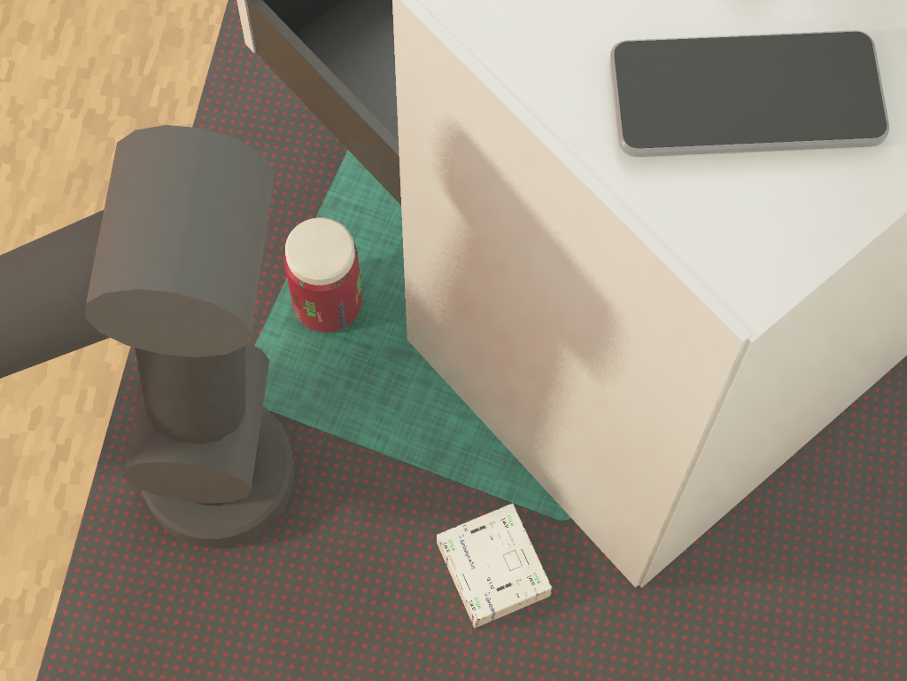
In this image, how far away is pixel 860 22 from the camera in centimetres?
100.6

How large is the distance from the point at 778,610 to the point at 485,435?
294 mm

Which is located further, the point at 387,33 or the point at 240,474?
the point at 387,33

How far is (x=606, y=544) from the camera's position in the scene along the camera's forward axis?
1411 mm

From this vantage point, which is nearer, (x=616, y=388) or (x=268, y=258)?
(x=616, y=388)

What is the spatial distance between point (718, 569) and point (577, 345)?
1.225ft

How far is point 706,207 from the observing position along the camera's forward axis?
95.6 centimetres

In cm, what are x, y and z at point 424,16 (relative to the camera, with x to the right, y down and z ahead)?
(-1.7, -19.6, 100.4)

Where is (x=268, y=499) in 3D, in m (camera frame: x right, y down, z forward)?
(-0.157, 0.136, 1.417)

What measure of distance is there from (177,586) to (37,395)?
0.80 m

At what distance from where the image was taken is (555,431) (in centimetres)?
132.0

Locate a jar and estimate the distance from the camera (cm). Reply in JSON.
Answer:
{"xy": [323, 275], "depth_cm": 140.8}

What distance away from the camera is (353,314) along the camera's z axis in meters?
1.50

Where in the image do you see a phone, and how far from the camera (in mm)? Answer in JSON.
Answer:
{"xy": [748, 93], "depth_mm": 976}

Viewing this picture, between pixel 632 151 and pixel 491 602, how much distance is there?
54.6 cm

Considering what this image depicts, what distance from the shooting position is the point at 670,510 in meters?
1.22

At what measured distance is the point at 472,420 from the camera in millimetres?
1482

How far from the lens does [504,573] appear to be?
1.40m

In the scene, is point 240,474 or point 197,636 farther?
point 197,636
